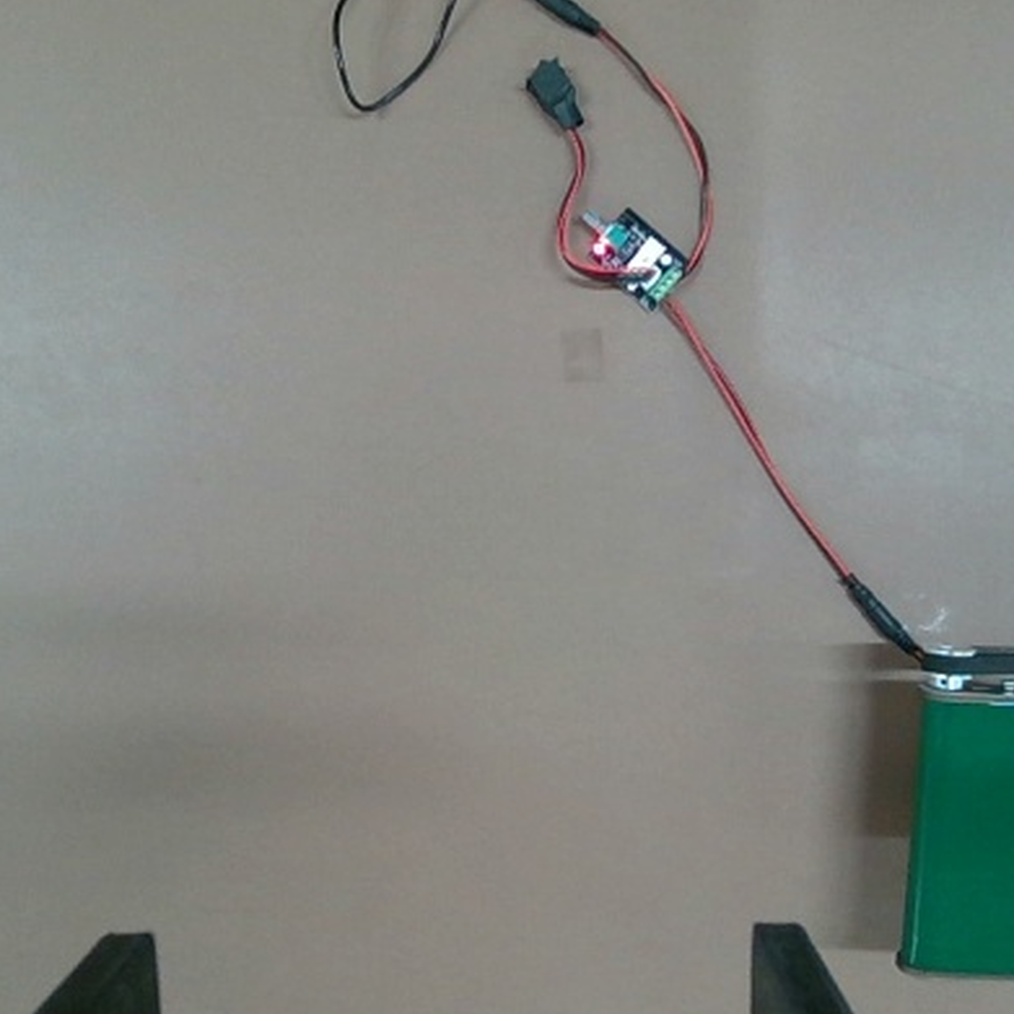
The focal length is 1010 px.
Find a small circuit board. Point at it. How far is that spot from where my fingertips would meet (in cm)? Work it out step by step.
Where the fingertips would meet: pixel (461, 951), depth ~ 16.4 cm
Small circuit board: pixel (628, 247), depth ~ 56.1 cm
Forward = object depth - fingertip depth = 56.1 - 16.4 = 39.7 cm
Right of the fingertips ~ 6.9 cm
Down from the fingertips ~ -24.3 cm
Total distance = sqrt(forward**2 + right**2 + down**2) = sqrt(39.7**2 + 6.9**2 + (-24.3)**2) = 47.1 cm
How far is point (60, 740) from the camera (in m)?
0.605
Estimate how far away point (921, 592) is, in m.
0.589
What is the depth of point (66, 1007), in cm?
12.6
